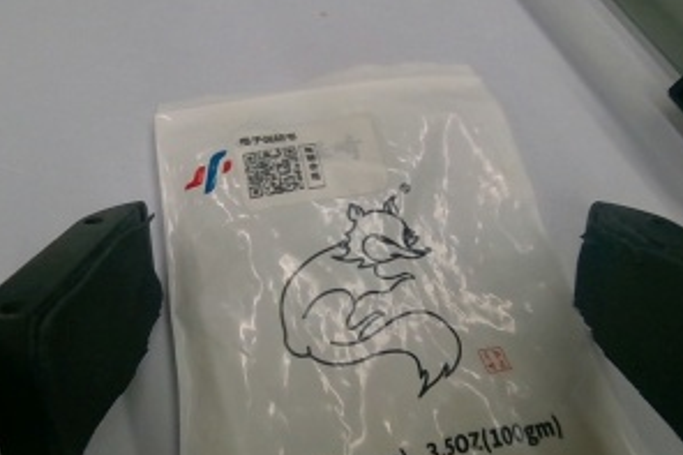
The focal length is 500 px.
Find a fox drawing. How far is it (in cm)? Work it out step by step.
Pixel: (356, 317)
Endpoints: (284, 334), (426, 286)
Size in the image = sqrt((426 - 284)**2 + (334 - 286)**2) = 150 px
Physical size ~ 3.0 cm
Distance = focal length * physical size / size in the image = 500 * 3.0 / 150 = 10.0 cm
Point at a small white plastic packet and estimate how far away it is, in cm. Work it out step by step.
Pixel: (386, 349)
Endpoints: (168, 295), (557, 264)
Size in the image = sqrt((557 - 168)**2 + (295 - 264)**2) = 390 px
Physical size ~ 8.0 cm
Distance = focal length * physical size / size in the image = 500 * 8.0 / 390 = 10.3 cm
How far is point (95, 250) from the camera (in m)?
0.07
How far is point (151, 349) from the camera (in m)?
0.10
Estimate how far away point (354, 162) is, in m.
0.11
